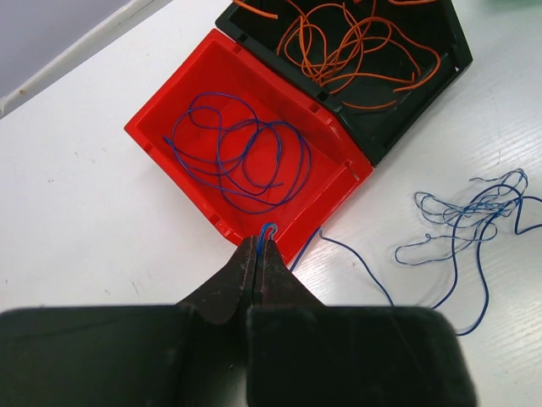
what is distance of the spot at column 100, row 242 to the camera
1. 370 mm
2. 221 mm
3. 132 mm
1

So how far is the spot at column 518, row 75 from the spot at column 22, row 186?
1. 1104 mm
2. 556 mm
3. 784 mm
2

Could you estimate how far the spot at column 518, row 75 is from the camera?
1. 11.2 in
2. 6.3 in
1

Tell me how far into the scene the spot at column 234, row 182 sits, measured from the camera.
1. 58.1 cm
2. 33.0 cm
2

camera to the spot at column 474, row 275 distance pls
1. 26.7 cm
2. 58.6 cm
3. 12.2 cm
1

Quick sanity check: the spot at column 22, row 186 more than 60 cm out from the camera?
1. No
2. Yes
1

